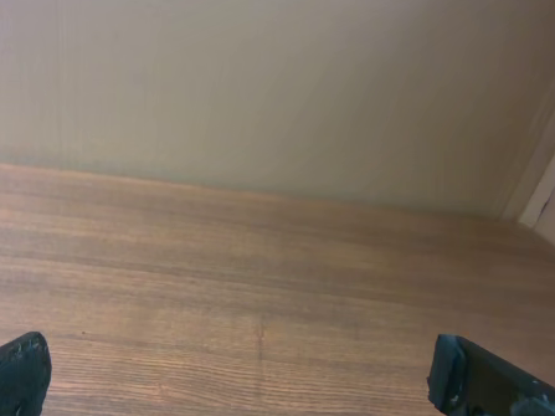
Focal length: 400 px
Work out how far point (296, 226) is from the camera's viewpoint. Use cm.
55.1
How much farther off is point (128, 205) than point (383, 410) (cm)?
21.0
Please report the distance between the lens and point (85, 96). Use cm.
55.1
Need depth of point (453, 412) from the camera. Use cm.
9.1
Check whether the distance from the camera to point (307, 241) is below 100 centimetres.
yep
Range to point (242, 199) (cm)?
59.9
